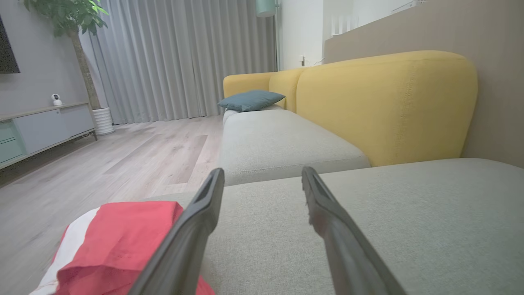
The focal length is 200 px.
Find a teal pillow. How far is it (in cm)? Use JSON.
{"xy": [251, 100], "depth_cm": 170.9}
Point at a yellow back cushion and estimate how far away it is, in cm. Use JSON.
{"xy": [391, 101], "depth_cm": 64.7}
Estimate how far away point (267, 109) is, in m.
1.786
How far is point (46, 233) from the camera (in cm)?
89.9
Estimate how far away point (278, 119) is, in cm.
124.3
